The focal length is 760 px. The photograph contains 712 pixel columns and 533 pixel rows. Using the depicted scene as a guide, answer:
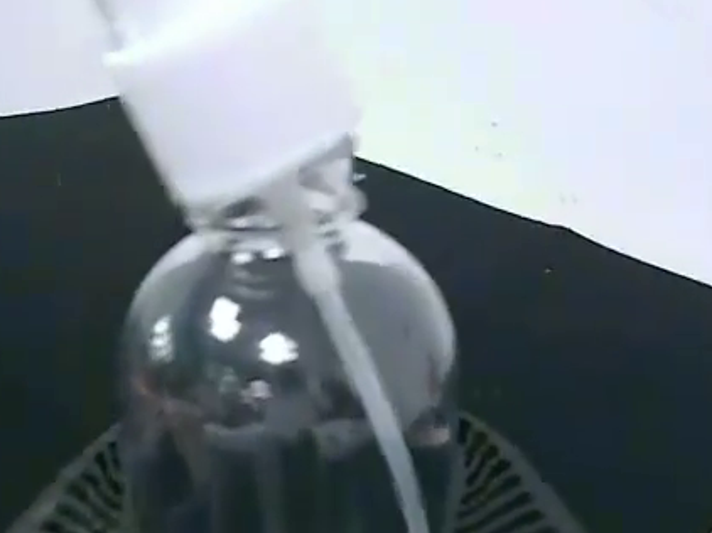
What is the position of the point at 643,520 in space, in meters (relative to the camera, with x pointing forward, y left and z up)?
(0.206, -0.078, -0.069)

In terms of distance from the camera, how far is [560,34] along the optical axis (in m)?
0.374

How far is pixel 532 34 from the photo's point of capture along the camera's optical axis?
38.2 centimetres

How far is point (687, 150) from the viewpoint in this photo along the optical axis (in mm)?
358

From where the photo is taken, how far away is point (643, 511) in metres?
0.210

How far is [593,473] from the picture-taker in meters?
0.224

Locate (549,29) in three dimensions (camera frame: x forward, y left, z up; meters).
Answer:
(0.377, -0.094, 0.115)

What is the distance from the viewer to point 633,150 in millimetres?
372

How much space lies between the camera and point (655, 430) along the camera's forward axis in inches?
9.51

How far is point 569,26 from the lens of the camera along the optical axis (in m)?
0.371
